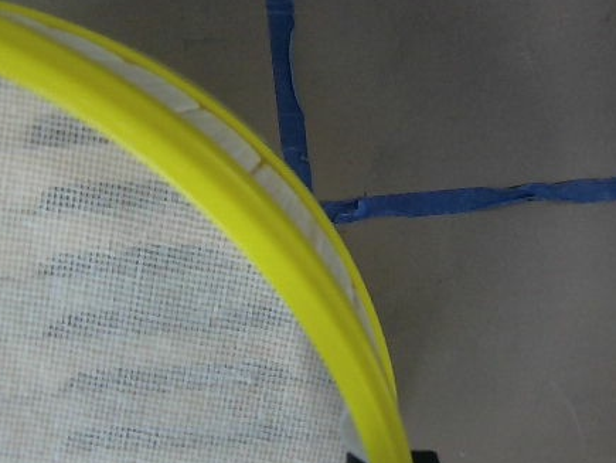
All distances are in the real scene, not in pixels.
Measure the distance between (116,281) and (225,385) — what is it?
0.135 feet

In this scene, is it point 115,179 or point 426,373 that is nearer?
point 115,179

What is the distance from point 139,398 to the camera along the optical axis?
0.188 m

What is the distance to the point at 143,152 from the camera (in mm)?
112

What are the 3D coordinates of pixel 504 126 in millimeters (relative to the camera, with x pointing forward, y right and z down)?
(258, 78, -41)

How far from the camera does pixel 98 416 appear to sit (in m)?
0.191

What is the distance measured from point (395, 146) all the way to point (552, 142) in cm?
6.3

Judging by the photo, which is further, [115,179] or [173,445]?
[173,445]

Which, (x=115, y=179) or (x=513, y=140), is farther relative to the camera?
(x=513, y=140)

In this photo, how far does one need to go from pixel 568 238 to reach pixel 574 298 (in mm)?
26

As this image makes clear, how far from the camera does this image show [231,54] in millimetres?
253

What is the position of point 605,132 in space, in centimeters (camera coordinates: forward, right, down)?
(25.8, 11.8, -4.0)

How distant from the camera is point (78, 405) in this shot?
0.627 feet

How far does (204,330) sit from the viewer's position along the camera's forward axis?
0.179 m

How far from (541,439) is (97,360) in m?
0.200

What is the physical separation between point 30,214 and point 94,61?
7.6cm

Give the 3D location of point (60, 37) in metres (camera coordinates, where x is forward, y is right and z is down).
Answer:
(0.115, -0.042, -0.033)

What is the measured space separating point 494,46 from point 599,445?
181 mm

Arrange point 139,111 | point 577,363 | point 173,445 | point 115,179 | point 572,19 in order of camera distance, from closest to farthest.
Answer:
point 139,111 < point 115,179 < point 173,445 < point 572,19 < point 577,363

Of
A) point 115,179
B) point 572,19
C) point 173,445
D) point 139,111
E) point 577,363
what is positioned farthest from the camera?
point 577,363

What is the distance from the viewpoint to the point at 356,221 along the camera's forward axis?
0.266 meters

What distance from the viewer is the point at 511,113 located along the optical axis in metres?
0.257

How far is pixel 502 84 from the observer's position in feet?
0.836
